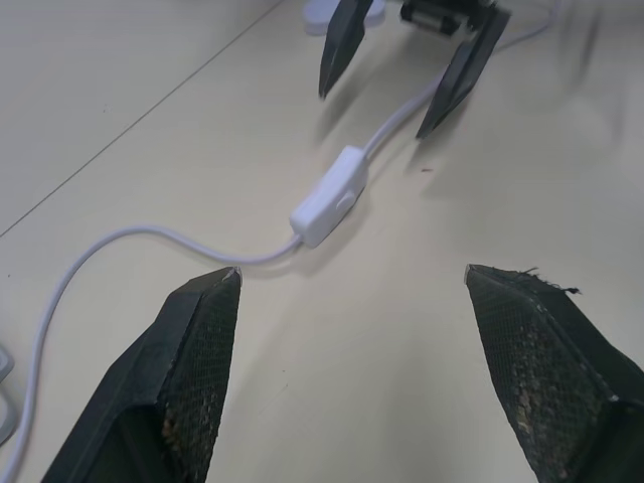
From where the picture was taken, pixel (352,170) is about 22.2 cm away.
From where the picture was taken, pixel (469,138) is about 24.6 cm away.
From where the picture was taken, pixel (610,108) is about 24.2 cm away.
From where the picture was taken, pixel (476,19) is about 22.4 cm away.
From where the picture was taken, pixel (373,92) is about 28.4 cm away.
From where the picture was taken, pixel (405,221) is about 22.1 cm away.
